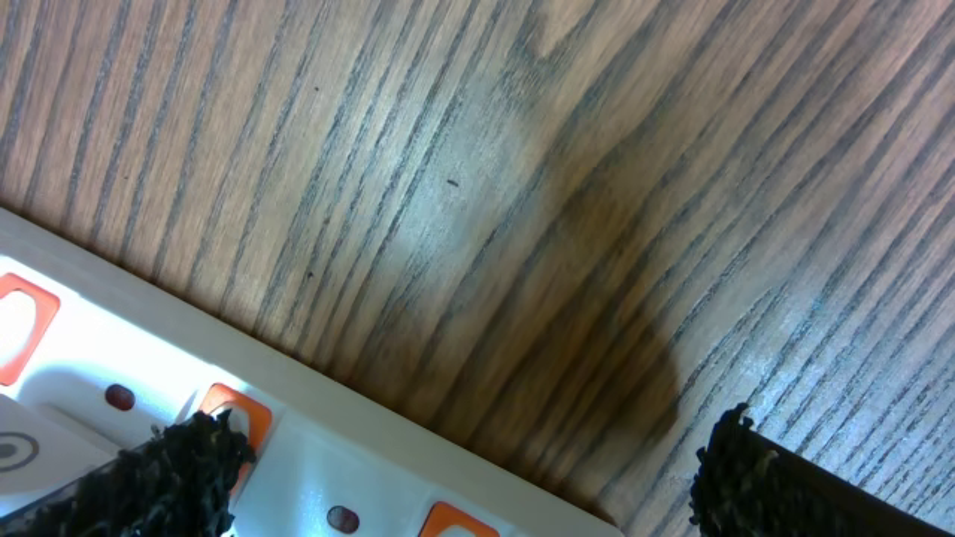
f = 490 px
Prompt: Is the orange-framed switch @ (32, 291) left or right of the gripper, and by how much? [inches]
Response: left by 4

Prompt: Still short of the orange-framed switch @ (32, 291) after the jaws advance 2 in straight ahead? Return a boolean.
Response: false

